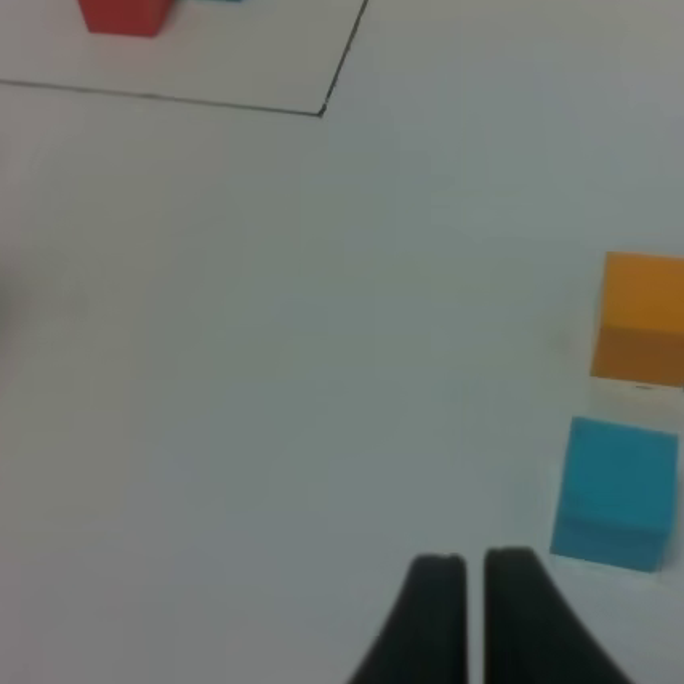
Operator: A curtain is lowered over the photo from its top edge. Which of the orange cube @ (x=649, y=329) or the cyan-blue block @ (x=617, y=498) gets covered first? Format: JSON
Robot: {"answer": "the orange cube"}
Operator: If the cyan-blue block @ (x=617, y=498) were pushed to the right in the image, would it end up nearer the photo's centre? Format: JSON
Robot: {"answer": "no"}
Operator: In a 1x2 grid whose cells are indexed by increasing x, which cell contains the orange cube @ (x=649, y=329), column 1 or column 0? Format: JSON
Robot: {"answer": "column 1"}
